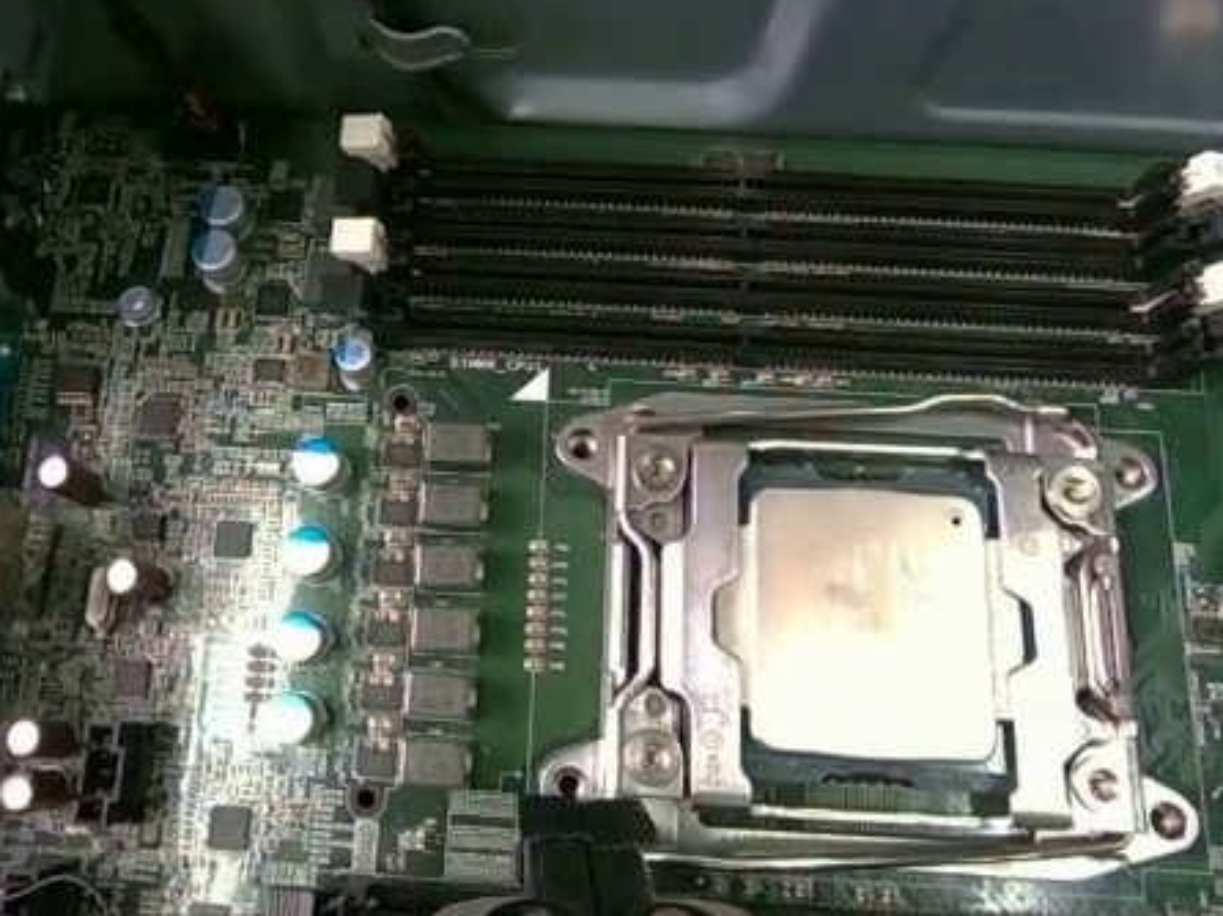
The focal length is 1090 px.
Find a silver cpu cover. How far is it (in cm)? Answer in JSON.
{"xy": [865, 601], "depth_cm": 17.3}
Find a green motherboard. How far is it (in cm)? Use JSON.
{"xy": [193, 404], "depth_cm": 19.3}
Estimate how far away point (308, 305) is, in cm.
19.8
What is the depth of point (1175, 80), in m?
0.19
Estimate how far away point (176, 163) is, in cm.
20.8
